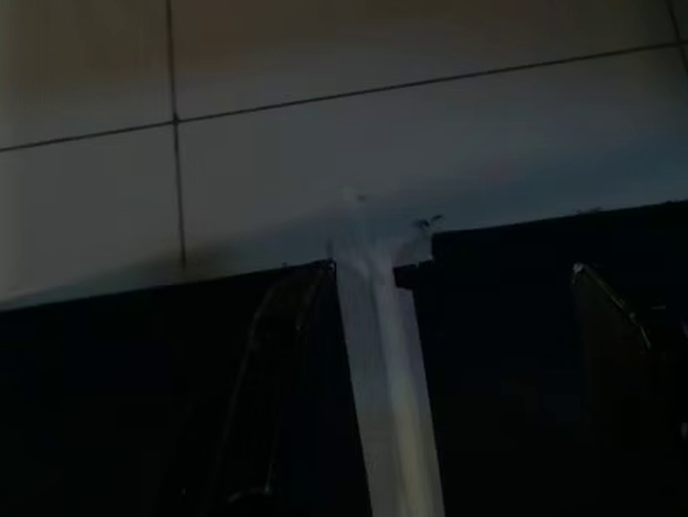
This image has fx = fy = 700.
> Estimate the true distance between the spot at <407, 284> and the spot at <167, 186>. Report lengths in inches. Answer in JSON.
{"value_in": 9.1}
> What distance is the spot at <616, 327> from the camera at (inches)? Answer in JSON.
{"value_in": 3.7}
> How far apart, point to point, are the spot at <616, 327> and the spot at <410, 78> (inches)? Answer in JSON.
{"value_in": 22.5}
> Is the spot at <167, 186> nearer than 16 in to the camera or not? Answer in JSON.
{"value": false}
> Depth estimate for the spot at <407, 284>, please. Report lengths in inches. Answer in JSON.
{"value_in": 23.2}
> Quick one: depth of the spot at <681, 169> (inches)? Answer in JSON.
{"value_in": 23.1}
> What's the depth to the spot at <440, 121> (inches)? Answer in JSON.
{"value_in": 24.4}
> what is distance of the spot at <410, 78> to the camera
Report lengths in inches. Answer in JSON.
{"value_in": 25.0}
